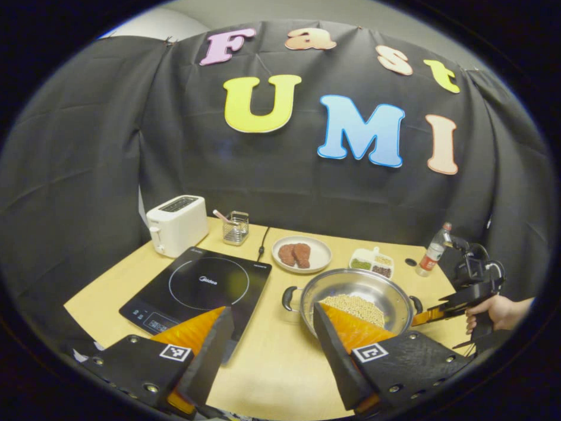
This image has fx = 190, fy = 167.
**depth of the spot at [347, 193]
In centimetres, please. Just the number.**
77.8

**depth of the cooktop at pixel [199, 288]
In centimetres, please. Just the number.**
40.4

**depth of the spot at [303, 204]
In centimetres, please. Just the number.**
83.1

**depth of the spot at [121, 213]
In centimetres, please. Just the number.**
74.0

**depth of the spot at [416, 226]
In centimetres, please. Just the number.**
76.2

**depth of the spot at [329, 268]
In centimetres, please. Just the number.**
61.2

